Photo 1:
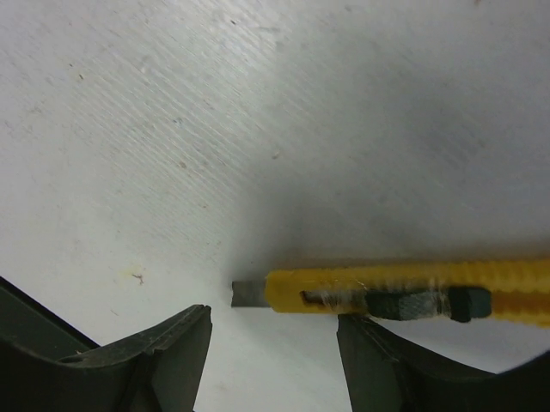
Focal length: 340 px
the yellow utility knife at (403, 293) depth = 10.5 cm
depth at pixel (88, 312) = 22.4 cm
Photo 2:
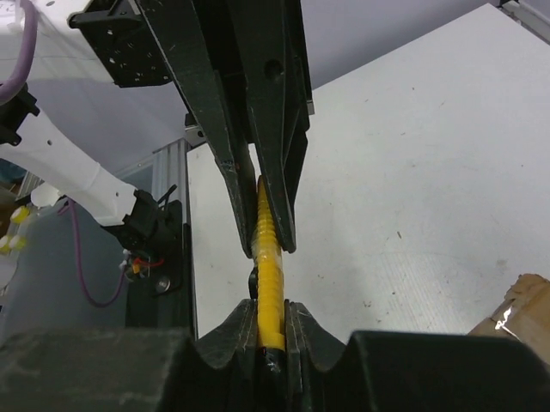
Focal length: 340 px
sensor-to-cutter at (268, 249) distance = 14.2 cm
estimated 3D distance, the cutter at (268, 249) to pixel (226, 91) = 7.0 cm
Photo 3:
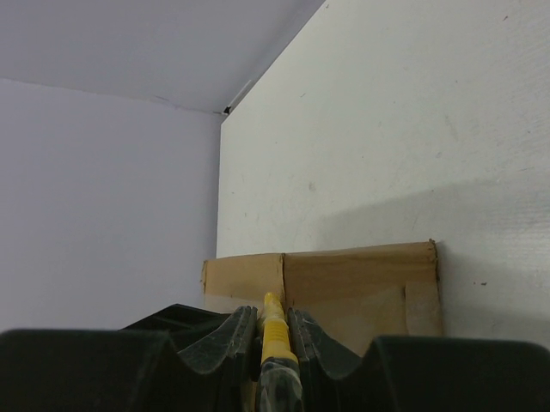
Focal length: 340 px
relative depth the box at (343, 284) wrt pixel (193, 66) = -51.4 cm
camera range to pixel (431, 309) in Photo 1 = 10.3 cm
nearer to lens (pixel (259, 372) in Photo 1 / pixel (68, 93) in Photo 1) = Pixel (68, 93) in Photo 1
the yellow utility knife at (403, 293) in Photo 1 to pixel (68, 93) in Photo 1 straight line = 13.7 cm
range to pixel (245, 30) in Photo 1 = 9.3 cm
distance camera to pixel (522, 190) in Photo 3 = 20.5 cm
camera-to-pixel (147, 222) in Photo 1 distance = 15.1 cm
